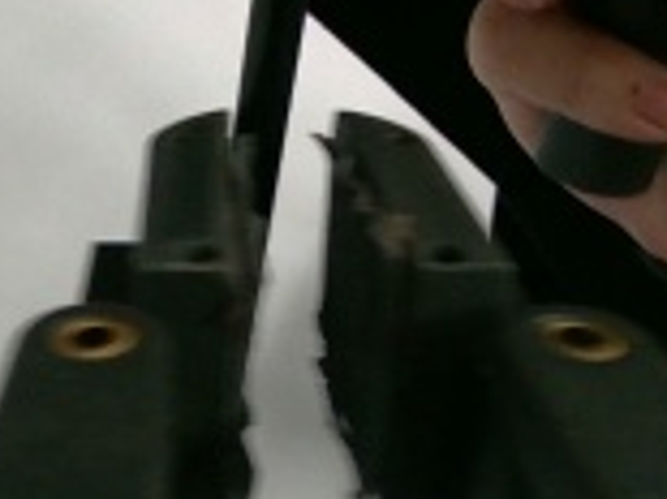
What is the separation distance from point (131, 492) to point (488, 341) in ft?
0.108

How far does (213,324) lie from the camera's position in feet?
0.272

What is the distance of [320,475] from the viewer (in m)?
0.298

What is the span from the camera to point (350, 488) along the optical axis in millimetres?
301

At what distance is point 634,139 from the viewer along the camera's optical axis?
191 mm

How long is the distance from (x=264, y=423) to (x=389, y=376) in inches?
8.49

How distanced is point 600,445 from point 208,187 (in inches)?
1.86

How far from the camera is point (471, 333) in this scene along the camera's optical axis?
0.082 meters

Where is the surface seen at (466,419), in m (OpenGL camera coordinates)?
(0.011, -0.014, -0.083)

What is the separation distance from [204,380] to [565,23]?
5.10 inches

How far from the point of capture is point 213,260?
0.279 ft

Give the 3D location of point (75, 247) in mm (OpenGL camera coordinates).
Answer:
(-79, 0, -279)

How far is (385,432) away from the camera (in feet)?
0.278

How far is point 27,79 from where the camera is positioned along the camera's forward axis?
30.6cm

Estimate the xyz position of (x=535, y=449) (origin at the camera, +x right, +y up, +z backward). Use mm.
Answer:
(14, -14, -69)

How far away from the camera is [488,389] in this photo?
77 mm

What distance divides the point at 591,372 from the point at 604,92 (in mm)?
120

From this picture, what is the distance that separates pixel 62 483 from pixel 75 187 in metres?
0.248
